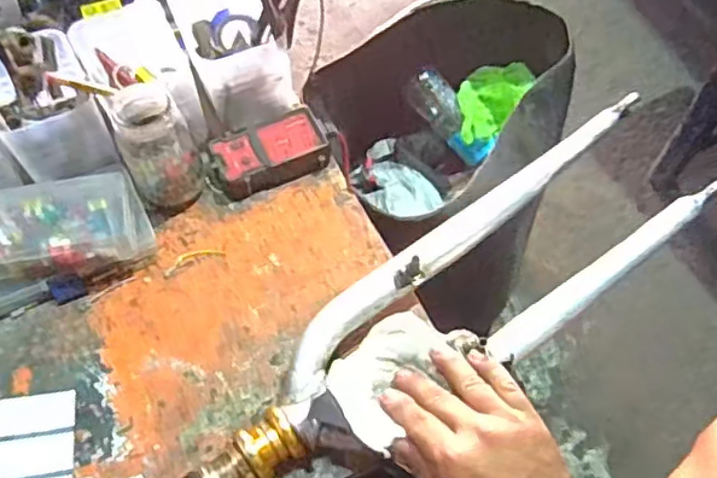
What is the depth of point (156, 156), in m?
0.588
